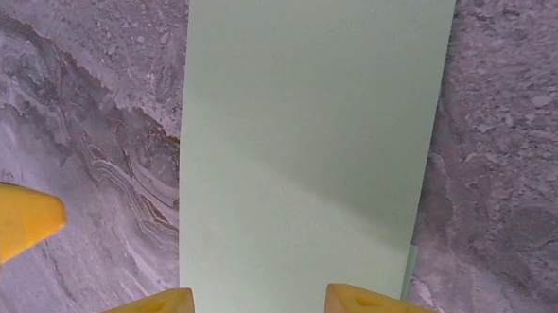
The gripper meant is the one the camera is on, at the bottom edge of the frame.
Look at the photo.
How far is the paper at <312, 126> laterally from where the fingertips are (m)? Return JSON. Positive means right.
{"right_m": 0.018}
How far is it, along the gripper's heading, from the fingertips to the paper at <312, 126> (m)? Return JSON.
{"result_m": 0.051}
